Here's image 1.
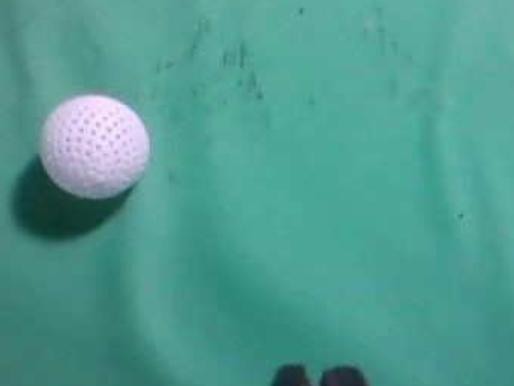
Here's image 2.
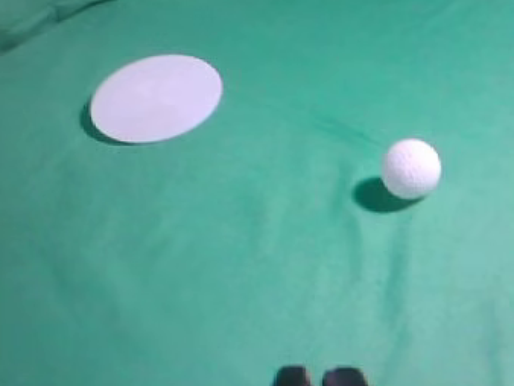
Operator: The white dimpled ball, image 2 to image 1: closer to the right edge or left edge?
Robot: left edge
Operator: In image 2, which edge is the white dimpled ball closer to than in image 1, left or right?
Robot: right
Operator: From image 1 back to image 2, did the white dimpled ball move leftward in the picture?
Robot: no
